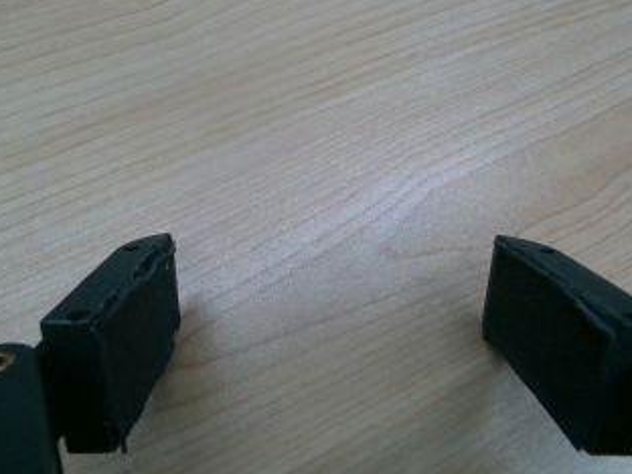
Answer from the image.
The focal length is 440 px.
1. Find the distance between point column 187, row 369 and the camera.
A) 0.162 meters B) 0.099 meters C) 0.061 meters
B
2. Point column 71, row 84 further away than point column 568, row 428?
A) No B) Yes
B
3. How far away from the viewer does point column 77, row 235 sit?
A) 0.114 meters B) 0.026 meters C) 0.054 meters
A
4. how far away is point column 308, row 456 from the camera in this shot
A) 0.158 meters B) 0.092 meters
B
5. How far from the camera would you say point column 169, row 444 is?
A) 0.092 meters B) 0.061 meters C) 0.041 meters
A
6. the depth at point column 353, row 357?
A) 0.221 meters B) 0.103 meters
B
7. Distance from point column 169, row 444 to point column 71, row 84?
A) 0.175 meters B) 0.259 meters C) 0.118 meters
C
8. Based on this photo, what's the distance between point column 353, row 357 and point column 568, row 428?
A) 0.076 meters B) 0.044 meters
B
